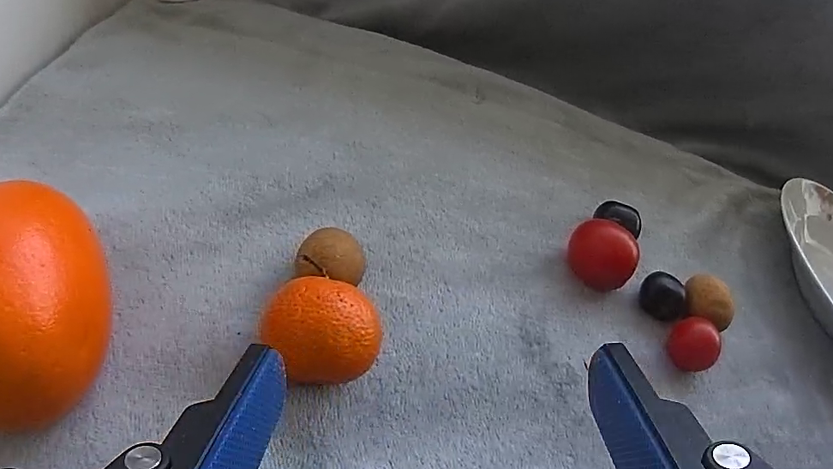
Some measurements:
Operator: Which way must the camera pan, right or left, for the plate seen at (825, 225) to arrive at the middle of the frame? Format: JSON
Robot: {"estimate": "right"}
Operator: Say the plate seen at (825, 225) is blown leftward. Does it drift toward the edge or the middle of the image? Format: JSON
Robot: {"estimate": "the middle"}
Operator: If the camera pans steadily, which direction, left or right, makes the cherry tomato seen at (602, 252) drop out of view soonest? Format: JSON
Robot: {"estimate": "left"}
